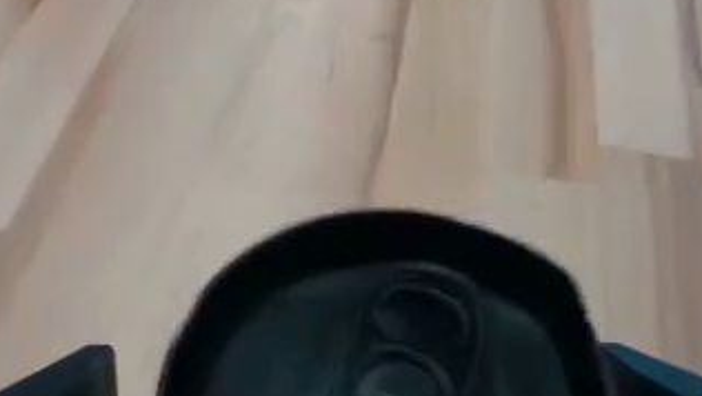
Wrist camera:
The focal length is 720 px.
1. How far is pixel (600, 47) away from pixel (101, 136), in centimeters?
Around 24.6 cm.
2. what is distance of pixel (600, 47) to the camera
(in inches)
14.7 in or so.
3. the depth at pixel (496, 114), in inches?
Somewhere near 13.3 in.
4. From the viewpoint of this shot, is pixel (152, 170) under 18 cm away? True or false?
false
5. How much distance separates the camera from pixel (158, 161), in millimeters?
The camera is 302 mm from pixel (158, 161).
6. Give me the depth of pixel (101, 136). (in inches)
I'd say 12.1 in.
